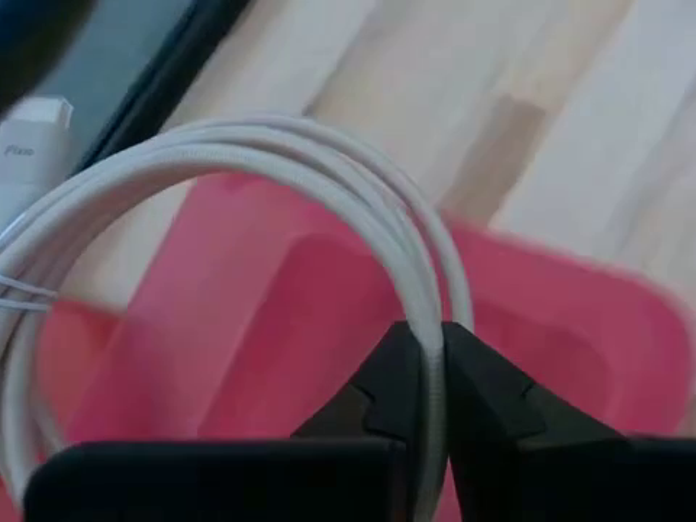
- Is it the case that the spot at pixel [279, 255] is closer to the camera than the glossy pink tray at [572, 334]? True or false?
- false
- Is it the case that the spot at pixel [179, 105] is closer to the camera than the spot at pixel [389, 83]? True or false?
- false
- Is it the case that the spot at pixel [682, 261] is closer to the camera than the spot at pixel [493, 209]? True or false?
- true
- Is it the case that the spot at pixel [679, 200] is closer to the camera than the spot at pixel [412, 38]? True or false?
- true
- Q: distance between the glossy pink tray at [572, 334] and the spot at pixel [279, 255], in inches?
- 5.8 in
